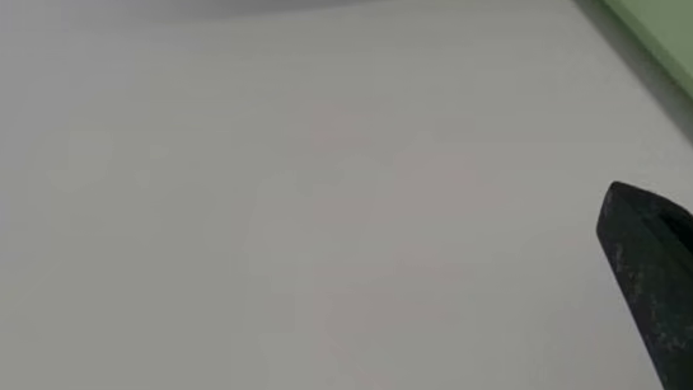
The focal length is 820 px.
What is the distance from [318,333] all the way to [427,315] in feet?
0.120

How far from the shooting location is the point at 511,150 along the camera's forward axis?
34.4 centimetres

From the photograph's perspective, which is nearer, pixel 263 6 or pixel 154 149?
pixel 154 149

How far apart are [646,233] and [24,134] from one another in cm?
31.4

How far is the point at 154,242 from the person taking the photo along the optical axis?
0.305m

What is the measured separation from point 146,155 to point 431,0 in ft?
0.612

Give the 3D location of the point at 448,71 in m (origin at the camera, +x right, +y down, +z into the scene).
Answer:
(0.045, -0.057, 0.393)

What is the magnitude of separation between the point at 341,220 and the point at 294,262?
0.029 m

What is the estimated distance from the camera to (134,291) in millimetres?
285

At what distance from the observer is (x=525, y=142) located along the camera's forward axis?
349 mm

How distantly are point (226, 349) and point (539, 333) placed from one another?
0.100 metres

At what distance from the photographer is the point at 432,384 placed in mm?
254

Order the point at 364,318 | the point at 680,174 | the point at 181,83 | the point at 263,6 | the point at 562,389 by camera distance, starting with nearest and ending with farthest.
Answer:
1. the point at 562,389
2. the point at 364,318
3. the point at 680,174
4. the point at 181,83
5. the point at 263,6

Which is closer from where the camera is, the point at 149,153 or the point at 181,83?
the point at 149,153

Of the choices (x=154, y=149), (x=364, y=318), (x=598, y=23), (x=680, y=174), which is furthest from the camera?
(x=598, y=23)

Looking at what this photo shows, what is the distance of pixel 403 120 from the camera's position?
1.195ft

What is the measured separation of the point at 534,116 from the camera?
36.3cm

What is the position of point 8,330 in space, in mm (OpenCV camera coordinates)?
(-118, 47, 271)

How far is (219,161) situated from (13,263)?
9.5 centimetres

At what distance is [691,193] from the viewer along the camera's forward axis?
0.322 meters

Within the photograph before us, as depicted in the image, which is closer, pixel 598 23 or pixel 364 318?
pixel 364 318

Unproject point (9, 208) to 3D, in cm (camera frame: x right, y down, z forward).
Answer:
(-13.9, 0.6, 32.4)

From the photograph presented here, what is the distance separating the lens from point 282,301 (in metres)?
0.281
